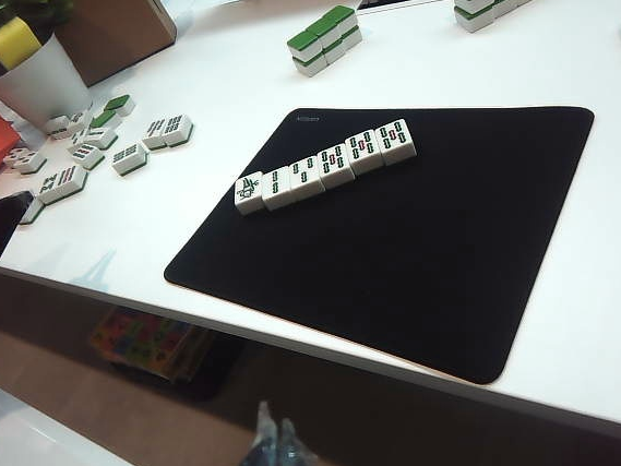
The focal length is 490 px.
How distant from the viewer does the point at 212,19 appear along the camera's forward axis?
1058 millimetres

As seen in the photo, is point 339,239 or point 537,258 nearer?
point 537,258

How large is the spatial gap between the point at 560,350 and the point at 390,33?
534mm

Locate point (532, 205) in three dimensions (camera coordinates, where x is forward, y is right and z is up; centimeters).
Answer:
(40.7, 18.3, 2.3)

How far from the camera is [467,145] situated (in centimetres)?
48.6

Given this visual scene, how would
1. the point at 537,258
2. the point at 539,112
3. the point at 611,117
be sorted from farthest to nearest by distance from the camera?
the point at 539,112
the point at 611,117
the point at 537,258

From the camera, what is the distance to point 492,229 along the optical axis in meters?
0.407

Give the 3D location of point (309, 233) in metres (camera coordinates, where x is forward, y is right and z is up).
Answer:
(0.493, -0.001, 0.000)

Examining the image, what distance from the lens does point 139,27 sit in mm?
1034

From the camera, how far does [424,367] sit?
1.163 feet

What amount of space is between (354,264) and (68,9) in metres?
0.846

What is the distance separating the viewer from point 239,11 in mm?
1024

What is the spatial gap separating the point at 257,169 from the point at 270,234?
122mm

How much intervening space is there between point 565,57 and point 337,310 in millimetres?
366

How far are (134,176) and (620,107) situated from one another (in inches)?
23.79

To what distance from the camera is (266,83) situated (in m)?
0.759

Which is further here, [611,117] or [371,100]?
[371,100]

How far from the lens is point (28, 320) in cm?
196.1

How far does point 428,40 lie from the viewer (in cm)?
65.6

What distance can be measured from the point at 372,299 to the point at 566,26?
399 millimetres

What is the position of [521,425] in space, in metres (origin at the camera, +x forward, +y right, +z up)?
(1.022, 0.439, -0.401)

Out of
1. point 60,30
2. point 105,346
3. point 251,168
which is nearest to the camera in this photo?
point 251,168

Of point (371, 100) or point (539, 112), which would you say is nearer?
point (539, 112)
